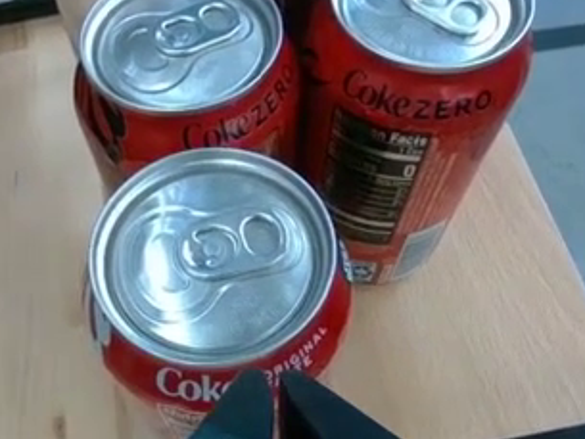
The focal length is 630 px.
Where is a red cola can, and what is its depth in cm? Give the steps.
Position in the image: (185, 87)
Edge pixels: (75, 88), (293, 53)
Size in pixels = sqrt((293 - 75)^2 + (88 - 53)^2) = 221 px
Physical size: about 5.9 cm
Distance from the camera = focal length * physical size / size in pixels = 630 * 5.9 / 221 = 16.8 cm
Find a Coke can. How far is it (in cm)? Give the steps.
Position in the image: (219, 275)
Edge pixels: (94, 337), (331, 223)
Size in pixels = sqrt((331 - 94)^2 + (337 - 223)^2) = 263 px
Physical size: about 5.8 cm
Distance from the camera = focal length * physical size / size in pixels = 630 * 5.8 / 263 = 13.9 cm
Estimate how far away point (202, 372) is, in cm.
12.9
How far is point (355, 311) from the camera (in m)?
0.26
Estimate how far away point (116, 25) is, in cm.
16.7
